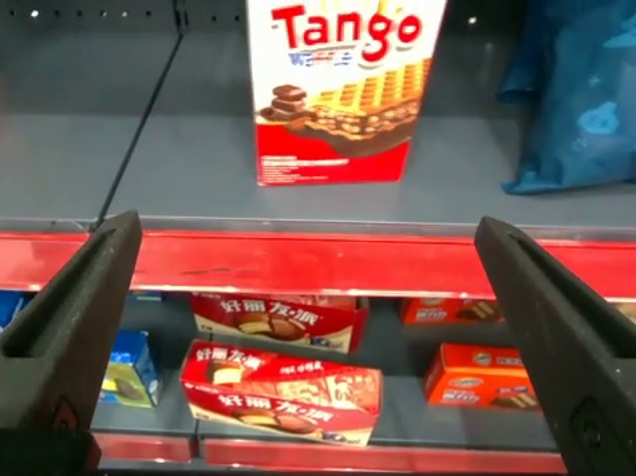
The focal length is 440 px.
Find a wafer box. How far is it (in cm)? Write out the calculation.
Location: (343, 87)
Opposite edges: (253, 93), (423, 93)
Span in the image = 423 - 253 = 170 px
Actual span ~ 10.3 cm
Distance = focal length * actual span / span in the image = 440 * 10.3 / 170 = 26.7 cm
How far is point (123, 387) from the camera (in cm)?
58.8
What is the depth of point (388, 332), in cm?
70.6
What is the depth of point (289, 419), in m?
0.563
